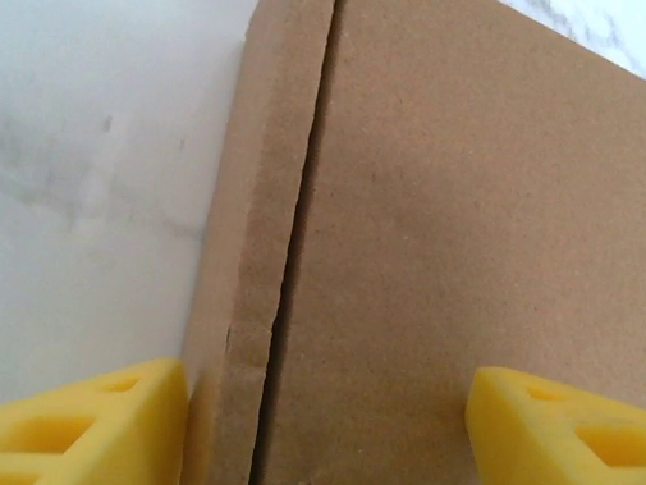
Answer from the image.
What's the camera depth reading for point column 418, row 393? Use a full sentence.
The distance from the camera to point column 418, row 393 comes out to 9.3 centimeters.

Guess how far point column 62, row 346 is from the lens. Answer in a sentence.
The z-distance from the camera to point column 62, row 346 is 11.2 centimeters.

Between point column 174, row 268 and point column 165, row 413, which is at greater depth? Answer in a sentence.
Measured from the camera, the farther of point column 174, row 268 and point column 165, row 413 is point column 174, row 268.

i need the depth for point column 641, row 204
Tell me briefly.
The depth at point column 641, row 204 is 12.1 centimeters.

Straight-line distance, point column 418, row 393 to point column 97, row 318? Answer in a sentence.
Between point column 418, row 393 and point column 97, row 318, the distance is 7.4 centimeters.

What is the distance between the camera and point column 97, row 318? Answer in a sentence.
The camera is separated from point column 97, row 318 by 11.5 centimeters.

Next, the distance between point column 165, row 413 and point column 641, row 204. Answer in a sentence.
The distance separating point column 165, row 413 and point column 641, row 204 is roughly 11.7 centimeters.

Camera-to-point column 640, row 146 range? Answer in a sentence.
The camera is separated from point column 640, row 146 by 12.3 centimeters.

